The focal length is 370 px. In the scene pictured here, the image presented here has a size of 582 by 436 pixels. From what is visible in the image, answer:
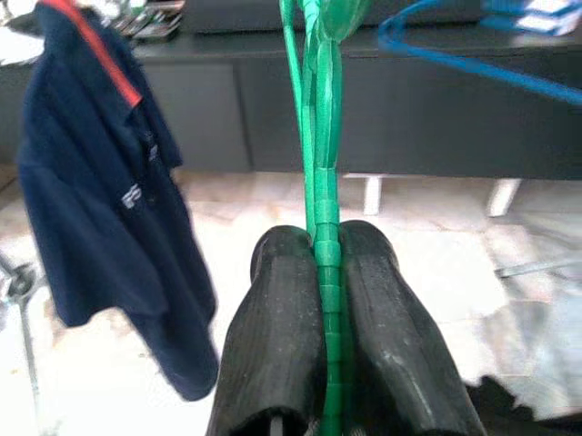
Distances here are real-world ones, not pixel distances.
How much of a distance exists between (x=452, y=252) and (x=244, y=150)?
0.648m

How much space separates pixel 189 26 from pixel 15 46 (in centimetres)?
42.7

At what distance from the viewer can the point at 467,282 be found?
0.963 m

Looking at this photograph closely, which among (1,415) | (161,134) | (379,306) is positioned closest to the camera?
(379,306)

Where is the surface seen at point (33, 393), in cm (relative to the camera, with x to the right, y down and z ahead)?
(-57.8, 38.1, 81.0)

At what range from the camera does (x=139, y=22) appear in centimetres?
98.0

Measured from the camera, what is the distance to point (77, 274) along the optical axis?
14.76 inches

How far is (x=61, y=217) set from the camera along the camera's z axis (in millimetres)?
346

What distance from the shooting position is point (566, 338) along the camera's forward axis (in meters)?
0.844

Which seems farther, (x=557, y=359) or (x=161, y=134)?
(x=557, y=359)

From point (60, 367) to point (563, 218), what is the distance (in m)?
1.420

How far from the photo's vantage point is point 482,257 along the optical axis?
1.010 m

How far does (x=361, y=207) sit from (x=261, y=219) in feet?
1.069

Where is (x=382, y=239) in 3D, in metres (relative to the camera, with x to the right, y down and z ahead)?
(0.020, 0.004, 0.085)

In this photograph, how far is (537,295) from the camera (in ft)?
3.020

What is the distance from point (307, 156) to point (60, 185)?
0.329 metres

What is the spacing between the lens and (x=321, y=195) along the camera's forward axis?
0.089 m

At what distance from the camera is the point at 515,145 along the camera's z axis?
0.872 metres

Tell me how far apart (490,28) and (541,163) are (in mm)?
346

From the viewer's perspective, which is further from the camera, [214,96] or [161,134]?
[214,96]

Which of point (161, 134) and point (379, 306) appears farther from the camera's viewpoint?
point (161, 134)

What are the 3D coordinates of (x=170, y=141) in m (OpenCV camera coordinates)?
(-0.178, -0.113, 0.522)

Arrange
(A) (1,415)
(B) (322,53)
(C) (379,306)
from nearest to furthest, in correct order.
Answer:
1. (C) (379,306)
2. (B) (322,53)
3. (A) (1,415)
